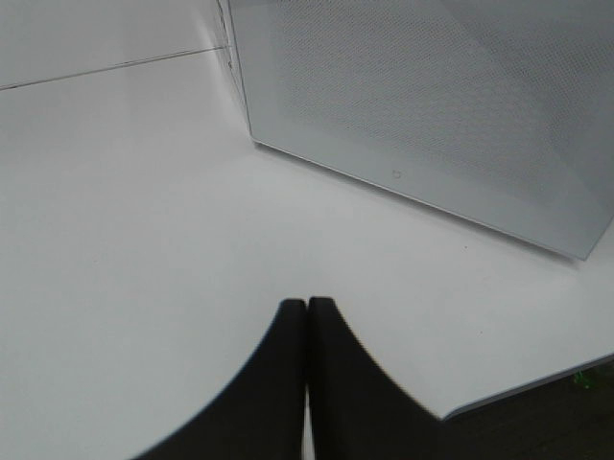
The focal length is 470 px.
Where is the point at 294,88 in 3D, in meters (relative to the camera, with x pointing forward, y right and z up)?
(0.442, -0.010, 0.113)

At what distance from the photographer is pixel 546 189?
307 mm

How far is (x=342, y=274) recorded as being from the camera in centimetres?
42.6

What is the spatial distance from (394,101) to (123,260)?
0.290 metres

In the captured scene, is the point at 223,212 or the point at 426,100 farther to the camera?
the point at 223,212

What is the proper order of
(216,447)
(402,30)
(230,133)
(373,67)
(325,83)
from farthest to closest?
(230,133)
(325,83)
(373,67)
(402,30)
(216,447)

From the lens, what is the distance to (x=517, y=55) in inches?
10.66

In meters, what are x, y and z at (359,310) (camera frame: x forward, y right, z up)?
(0.400, 0.046, -0.086)

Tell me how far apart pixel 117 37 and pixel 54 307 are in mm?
503

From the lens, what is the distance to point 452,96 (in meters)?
0.318

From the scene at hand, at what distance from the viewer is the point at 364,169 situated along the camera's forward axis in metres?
0.436

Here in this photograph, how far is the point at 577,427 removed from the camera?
44.75 inches

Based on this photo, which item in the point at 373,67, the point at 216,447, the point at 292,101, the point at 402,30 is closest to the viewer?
the point at 216,447

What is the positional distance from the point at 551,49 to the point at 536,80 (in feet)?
0.066

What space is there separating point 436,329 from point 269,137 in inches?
10.61

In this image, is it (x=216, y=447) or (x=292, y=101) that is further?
(x=292, y=101)

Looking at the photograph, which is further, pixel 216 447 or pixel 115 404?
pixel 115 404

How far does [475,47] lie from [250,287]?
0.263m

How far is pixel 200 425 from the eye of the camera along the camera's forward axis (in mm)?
67

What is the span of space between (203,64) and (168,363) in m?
0.465

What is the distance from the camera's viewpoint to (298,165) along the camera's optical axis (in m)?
0.530

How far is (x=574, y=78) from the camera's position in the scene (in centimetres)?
25.5

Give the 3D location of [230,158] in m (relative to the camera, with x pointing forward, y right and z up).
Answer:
(0.547, -0.086, 0.059)
